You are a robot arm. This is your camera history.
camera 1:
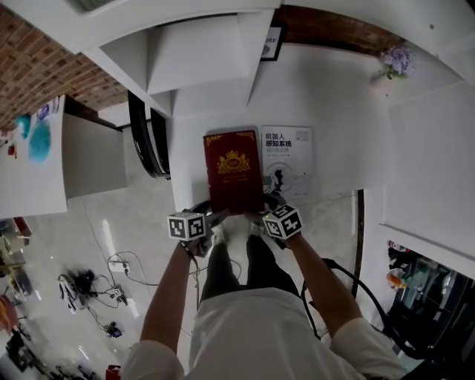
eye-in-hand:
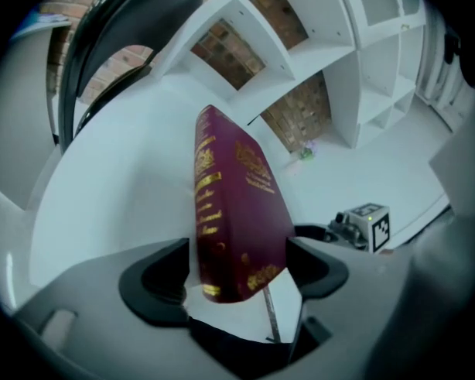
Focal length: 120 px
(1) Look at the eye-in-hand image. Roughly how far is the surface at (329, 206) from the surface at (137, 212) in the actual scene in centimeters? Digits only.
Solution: 96.2
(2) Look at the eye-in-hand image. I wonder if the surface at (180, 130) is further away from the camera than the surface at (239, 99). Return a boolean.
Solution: false
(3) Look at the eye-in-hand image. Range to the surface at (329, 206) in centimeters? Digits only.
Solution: 70.1
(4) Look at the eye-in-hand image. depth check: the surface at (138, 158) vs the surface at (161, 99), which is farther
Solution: surface at (161, 99)
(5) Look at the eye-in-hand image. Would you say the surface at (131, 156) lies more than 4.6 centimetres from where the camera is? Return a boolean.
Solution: true
